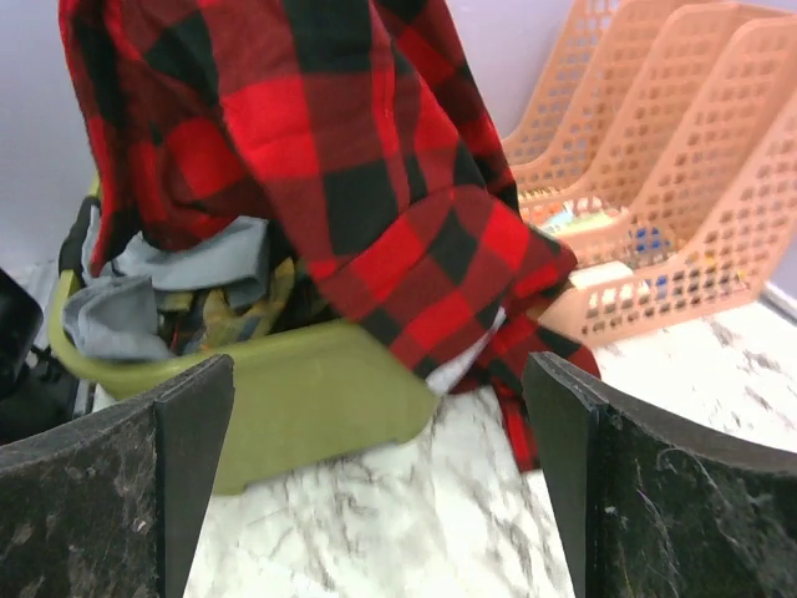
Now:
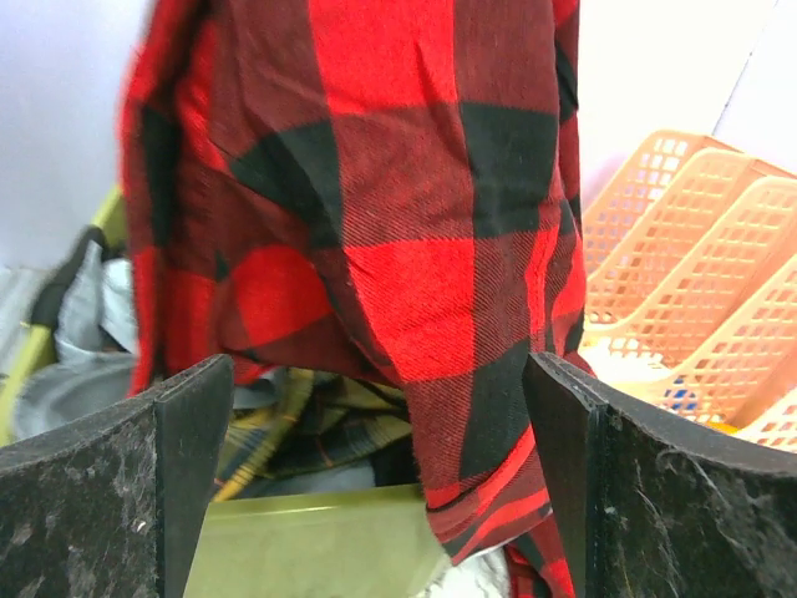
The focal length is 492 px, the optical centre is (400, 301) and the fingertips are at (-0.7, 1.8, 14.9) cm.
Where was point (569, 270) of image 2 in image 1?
[420, 107]
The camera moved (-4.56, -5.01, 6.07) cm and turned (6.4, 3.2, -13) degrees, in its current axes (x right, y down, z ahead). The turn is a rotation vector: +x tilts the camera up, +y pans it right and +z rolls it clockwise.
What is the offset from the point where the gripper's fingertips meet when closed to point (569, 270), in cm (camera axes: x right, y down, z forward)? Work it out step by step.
Same point in image 1: (420, 107)
Lens distortion: small
With the camera's turn undone = (420, 107) rotated by (-6.4, -3.2, 13) degrees = (428, 174)
Shift in x = 428 - 569 = -141 px
Pixels from centre = 428 - 400 = 28 px
Depth = (focal length × move right - pixels from centre × move ahead) / shift = (492 × (-4.56) - 28 × 6.07) / (-141) = (-2243.52 - 169.96) / (-141) = -2413.48 / (-141) = 17.1 cm
Right of the camera = (x - centre x) × depth / focal length = (569 - 400) × 17.1 / 492 = 5.9 cm
Down from the camera = (y - centre y) × depth / focal length = (270 - 301) × 17.1 / 492 = -1.1 cm
From the fingertips = (right, down, depth) - fingertips = (5.9, -1.1, 17.1) - (-0.7, 1.8, 14.9) = (6.6, -2.9, 2.2) cm
Between the fingers? no
